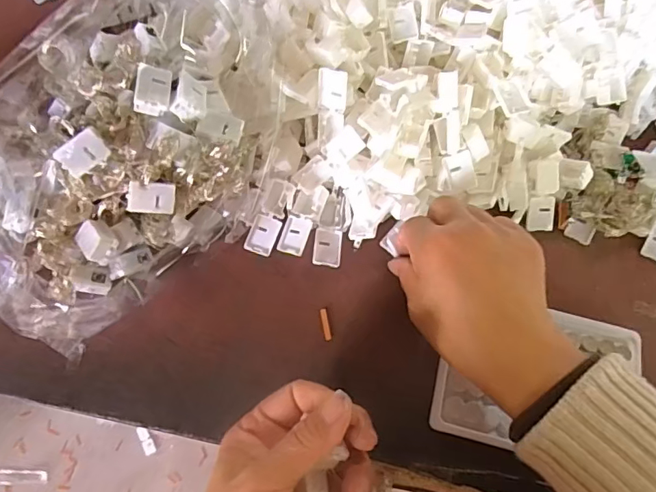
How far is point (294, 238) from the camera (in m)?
0.368
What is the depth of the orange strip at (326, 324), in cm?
35.7
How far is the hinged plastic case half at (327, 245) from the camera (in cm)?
37.3
